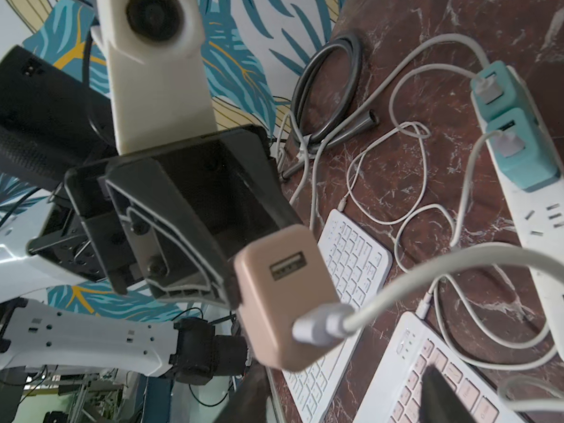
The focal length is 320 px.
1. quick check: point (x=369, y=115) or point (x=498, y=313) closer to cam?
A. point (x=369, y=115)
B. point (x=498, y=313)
B
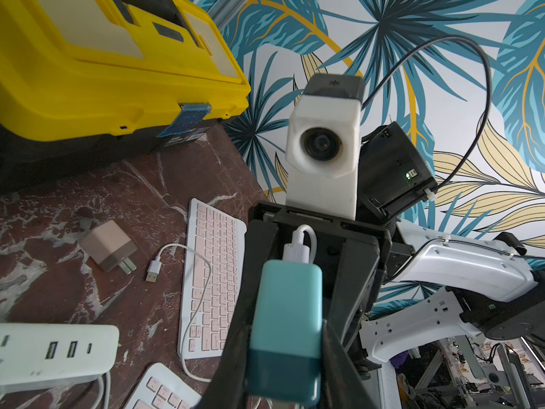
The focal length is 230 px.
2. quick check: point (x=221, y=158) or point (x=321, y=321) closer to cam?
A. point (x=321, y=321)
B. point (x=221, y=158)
A
